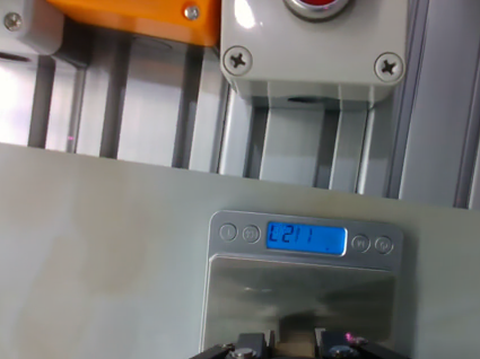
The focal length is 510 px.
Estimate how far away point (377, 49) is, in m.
0.196
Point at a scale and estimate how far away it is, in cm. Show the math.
Location: (304, 270)
Edge pixels: (207, 278), (395, 293)
Apparent size = sqrt((395 - 207)**2 + (293 - 278)**2) = 189 px
Physical size ~ 10.1 cm
Depth = focal length * physical size / apparent size = 510 * 10.1 / 189 = 27.3 cm
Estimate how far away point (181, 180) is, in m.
0.279
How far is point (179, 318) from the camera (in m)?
0.284
